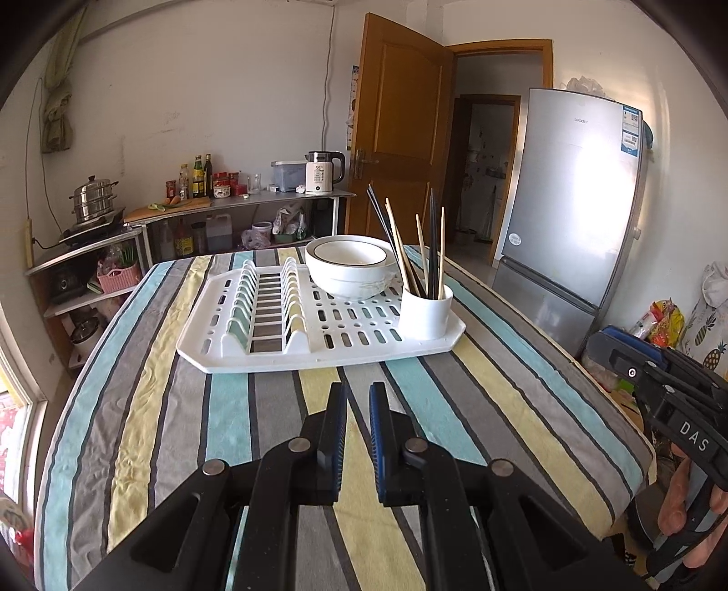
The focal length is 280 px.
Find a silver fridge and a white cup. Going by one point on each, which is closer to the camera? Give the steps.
Silver fridge: pixel (572, 226), depth ≈ 75.0 cm
White cup: pixel (423, 318), depth ≈ 35.4 cm
Depths: 35.4 < 75.0
Closer: white cup
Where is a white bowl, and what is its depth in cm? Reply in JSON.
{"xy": [370, 272], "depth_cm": 39.1}
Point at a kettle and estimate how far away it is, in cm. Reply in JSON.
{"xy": [319, 167], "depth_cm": 127.1}
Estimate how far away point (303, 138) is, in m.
1.519
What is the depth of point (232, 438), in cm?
22.4
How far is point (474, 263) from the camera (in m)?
2.922
